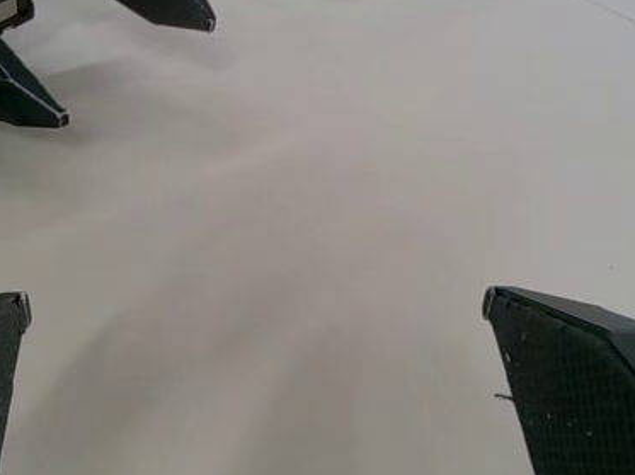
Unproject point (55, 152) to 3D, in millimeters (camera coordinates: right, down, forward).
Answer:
(-87, -29, 217)

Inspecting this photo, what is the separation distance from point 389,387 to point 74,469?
2.79 inches

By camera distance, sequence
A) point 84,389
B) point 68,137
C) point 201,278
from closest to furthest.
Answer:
point 84,389 → point 201,278 → point 68,137

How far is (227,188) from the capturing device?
8.47 inches

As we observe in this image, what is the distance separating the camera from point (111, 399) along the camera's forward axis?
0.459ft

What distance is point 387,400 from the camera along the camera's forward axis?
5.93 inches

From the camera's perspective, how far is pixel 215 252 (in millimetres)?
187

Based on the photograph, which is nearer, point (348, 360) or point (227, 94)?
point (348, 360)

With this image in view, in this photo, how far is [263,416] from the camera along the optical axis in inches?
5.62

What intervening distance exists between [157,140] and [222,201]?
0.139 feet

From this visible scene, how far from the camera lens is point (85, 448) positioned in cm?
12.9

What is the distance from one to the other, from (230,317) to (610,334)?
10.3cm

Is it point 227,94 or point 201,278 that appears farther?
point 227,94

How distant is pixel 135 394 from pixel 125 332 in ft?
0.064

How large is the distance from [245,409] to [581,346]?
81mm

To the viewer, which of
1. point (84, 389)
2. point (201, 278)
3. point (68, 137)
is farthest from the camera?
point (68, 137)

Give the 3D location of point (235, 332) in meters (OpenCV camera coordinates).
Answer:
(-0.020, 0.023, 0.162)

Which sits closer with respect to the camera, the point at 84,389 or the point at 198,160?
the point at 84,389

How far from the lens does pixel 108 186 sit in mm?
206

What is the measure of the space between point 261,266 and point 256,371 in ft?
0.129

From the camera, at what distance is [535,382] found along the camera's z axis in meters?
0.092

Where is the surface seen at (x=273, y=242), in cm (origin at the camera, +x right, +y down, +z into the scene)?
(-1.3, 0.1, 19.5)

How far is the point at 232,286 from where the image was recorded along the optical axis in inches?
6.92
